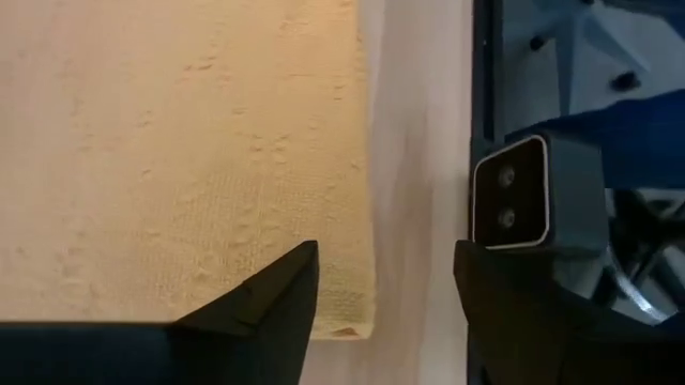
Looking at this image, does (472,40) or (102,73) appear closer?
(102,73)

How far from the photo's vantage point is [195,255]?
14.3 cm

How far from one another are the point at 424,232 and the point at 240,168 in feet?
0.304

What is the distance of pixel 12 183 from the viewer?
0.141 meters

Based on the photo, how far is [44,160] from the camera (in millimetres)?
145

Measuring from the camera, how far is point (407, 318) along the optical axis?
0.524ft

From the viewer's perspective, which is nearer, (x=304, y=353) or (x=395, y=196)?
(x=304, y=353)

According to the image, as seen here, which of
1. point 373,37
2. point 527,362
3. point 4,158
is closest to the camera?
point 527,362

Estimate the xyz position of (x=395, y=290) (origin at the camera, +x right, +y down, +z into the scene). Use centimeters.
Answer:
(2.3, 4.4, 16.2)

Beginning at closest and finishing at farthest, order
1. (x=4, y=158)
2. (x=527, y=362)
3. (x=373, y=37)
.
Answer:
(x=527, y=362) → (x=4, y=158) → (x=373, y=37)

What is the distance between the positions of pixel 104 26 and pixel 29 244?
0.106m

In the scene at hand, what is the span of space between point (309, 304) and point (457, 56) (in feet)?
0.577

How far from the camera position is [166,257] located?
0.466 feet

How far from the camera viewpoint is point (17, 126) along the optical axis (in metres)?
0.147

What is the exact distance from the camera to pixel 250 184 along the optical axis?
0.496 ft

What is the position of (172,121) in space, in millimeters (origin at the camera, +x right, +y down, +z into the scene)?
(-79, -34, 157)

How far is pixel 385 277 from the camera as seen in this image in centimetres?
16.2

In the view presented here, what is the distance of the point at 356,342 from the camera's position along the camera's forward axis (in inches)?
6.00

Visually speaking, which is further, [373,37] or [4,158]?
[373,37]

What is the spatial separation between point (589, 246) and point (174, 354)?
140mm

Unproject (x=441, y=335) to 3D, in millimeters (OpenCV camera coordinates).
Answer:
(45, 65, 161)

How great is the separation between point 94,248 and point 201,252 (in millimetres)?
43

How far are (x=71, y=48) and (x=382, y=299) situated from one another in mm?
186
